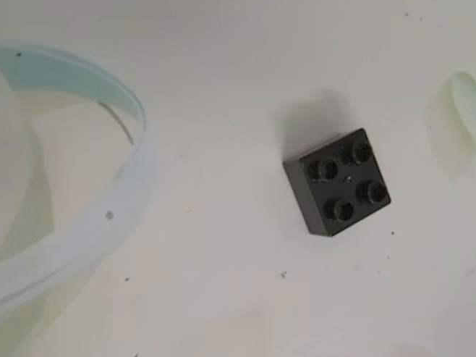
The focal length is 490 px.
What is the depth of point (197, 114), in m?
0.197
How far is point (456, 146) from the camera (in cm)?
24.3
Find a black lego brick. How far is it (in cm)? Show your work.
Pixel: (336, 182)
Edge pixels: (323, 144), (353, 224)
Size in the image = sqrt((353 - 323)**2 + (224 - 144)**2) = 85 px
Actual size ~ 3.2 cm
Depth = focal length * actual size / size in the image = 490 * 3.2 / 85 = 18.4 cm
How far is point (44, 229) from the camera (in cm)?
17.5
